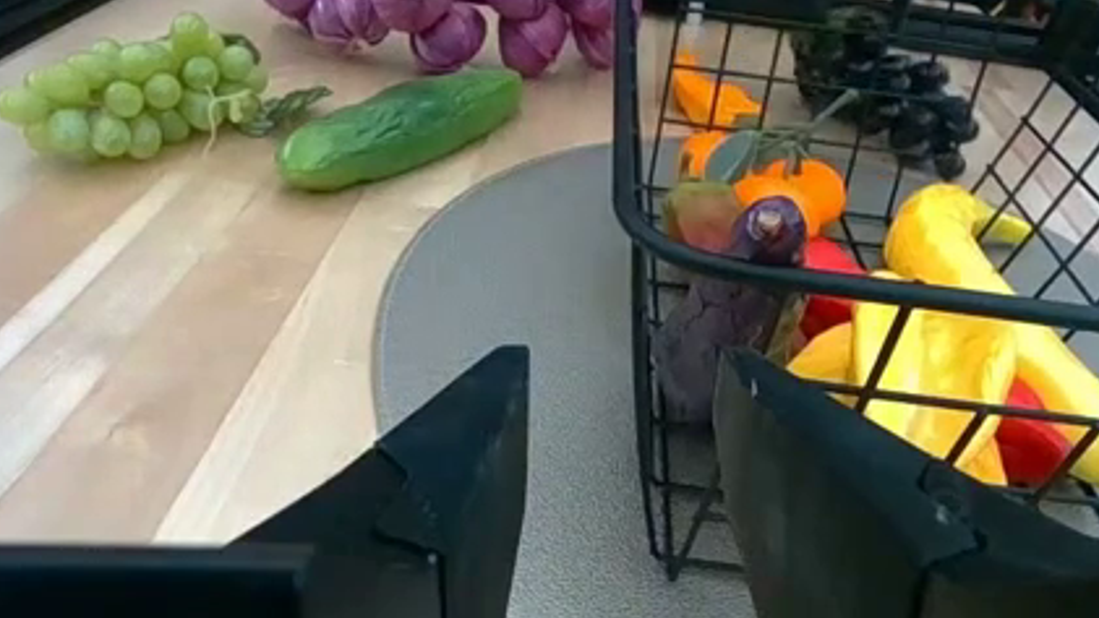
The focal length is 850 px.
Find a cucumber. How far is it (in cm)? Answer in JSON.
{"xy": [424, 116], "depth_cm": 43.6}
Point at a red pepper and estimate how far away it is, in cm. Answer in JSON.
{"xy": [1032, 444], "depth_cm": 27.1}
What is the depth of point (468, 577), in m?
0.067
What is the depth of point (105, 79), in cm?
38.8
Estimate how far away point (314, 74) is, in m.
0.536
